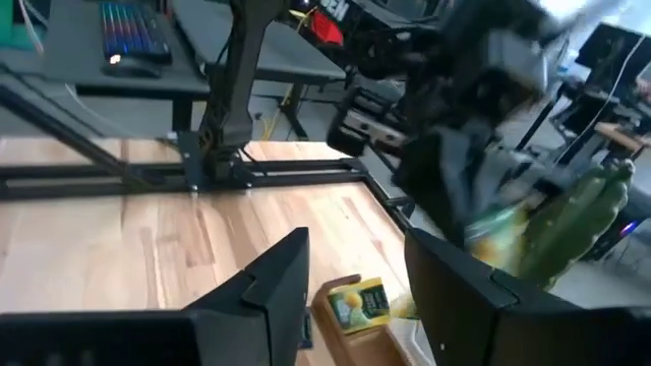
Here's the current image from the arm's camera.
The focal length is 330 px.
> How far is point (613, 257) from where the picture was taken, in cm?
264.8cm.
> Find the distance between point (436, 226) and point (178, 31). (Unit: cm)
116.4cm.
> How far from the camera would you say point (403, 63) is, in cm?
29.9cm.
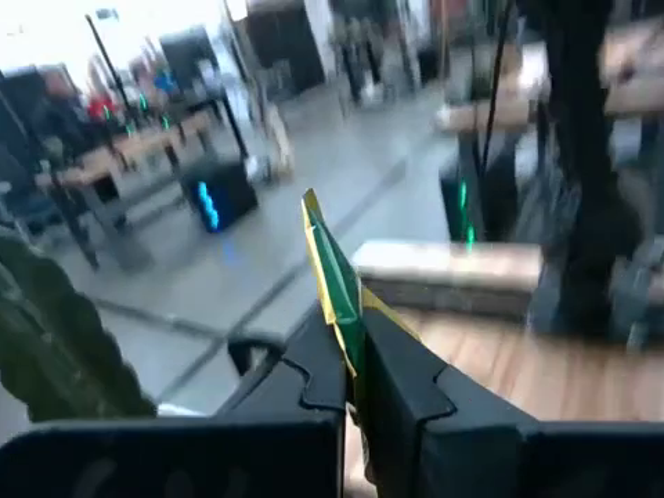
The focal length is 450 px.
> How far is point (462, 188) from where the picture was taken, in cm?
190.7cm.
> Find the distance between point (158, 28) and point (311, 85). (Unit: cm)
164.7cm.
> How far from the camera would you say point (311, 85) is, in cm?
494.1cm.
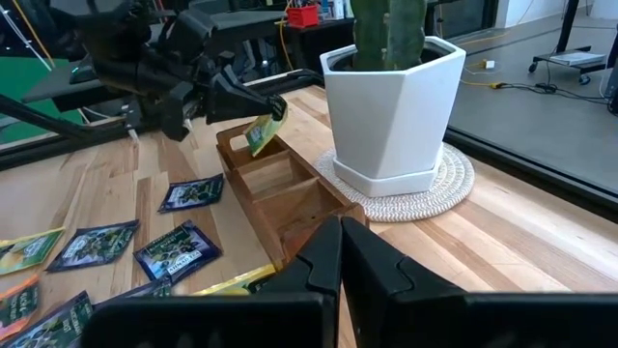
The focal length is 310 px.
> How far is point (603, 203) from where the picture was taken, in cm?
28.3cm.
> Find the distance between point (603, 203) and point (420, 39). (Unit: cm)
22.5cm.
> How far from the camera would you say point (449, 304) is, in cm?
3.8cm.
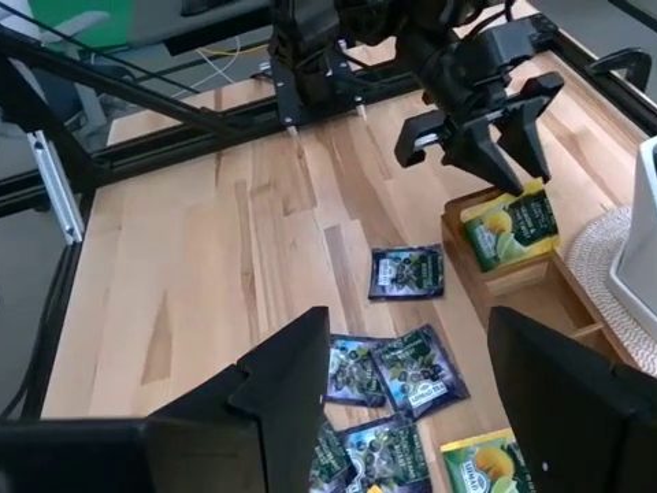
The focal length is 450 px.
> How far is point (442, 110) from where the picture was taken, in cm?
40.2cm.
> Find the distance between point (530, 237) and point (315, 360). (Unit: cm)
34.7cm.
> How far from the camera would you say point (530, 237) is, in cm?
38.0cm.
